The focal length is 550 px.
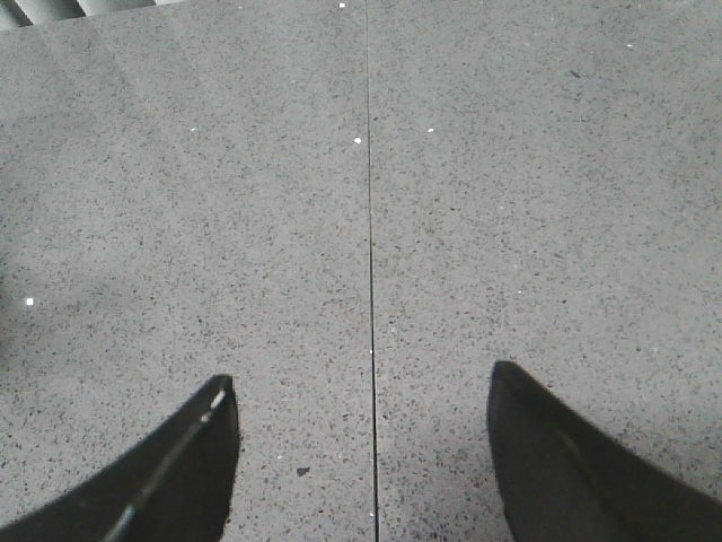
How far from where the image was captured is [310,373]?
1.148 feet

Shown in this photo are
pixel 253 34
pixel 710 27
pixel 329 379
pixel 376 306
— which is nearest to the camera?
pixel 329 379

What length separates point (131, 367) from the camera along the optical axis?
1.223ft

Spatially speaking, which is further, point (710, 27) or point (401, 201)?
point (710, 27)

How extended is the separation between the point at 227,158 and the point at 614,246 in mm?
304

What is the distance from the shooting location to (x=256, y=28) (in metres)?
0.559

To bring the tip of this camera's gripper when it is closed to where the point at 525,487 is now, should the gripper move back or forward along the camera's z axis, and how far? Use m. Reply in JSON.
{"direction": "back", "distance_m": 0.023}

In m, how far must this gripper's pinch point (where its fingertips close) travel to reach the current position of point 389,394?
0.225

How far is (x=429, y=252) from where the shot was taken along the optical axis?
38.5 cm

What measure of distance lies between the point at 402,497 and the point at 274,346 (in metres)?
0.123

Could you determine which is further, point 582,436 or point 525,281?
point 525,281

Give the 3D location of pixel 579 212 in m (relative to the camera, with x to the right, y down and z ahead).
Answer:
(0.152, -0.031, 0.382)

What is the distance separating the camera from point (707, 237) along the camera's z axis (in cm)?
35.7

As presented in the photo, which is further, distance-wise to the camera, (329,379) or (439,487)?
(329,379)

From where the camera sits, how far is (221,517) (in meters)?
0.098

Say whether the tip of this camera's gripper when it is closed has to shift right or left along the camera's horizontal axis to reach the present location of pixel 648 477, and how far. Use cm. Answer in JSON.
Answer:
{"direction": "right", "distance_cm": 3.5}

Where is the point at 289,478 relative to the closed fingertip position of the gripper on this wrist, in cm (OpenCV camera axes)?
(-4.2, 9.3, 20.1)

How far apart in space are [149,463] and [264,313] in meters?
0.302

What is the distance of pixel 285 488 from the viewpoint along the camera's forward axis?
315 millimetres

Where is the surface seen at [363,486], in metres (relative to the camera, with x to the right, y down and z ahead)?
(0.003, 0.126, 0.309)

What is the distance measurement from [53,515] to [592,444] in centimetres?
7.2

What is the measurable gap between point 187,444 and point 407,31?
501 millimetres

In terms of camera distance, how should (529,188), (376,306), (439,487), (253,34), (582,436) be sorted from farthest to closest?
(253,34)
(529,188)
(376,306)
(439,487)
(582,436)

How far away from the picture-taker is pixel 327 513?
305mm

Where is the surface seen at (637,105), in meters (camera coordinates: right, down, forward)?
(0.213, -0.116, 0.426)

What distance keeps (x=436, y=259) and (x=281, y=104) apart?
0.701 ft

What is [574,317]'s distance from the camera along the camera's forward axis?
1.122ft
